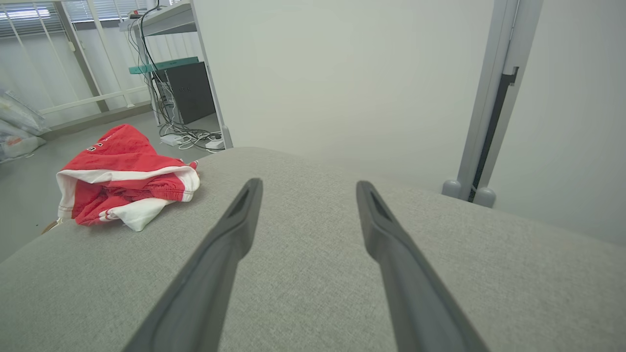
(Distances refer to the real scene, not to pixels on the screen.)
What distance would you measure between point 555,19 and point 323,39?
18.10 inches

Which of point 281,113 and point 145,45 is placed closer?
point 281,113

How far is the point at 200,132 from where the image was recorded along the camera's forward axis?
1741 millimetres

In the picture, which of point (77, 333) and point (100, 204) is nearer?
point (77, 333)

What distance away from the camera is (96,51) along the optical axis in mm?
2143

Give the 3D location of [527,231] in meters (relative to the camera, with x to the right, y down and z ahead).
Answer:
(0.247, 0.067, 0.263)

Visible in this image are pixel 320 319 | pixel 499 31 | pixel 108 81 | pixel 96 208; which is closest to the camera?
pixel 320 319

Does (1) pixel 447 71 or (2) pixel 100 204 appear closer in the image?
(2) pixel 100 204

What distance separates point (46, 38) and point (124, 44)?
0.587 meters

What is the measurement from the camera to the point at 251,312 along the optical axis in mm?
199

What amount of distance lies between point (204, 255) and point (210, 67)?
110.0cm

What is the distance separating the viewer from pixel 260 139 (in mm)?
990

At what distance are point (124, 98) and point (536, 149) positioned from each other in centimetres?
314.6

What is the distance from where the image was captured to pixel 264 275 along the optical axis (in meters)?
0.228

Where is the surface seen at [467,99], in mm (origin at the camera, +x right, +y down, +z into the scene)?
(320, -151, 479)

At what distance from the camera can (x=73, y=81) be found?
212.6cm

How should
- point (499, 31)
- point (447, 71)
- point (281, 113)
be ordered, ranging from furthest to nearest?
point (281, 113) > point (447, 71) > point (499, 31)

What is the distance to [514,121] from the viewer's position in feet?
1.462

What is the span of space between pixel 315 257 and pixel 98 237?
0.987 feet

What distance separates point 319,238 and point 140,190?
27.7 cm

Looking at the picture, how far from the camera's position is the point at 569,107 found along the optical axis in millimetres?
386

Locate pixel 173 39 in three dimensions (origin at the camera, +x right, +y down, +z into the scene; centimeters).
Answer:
(-131.4, -127.8, 224.3)

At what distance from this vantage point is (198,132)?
1.746 m
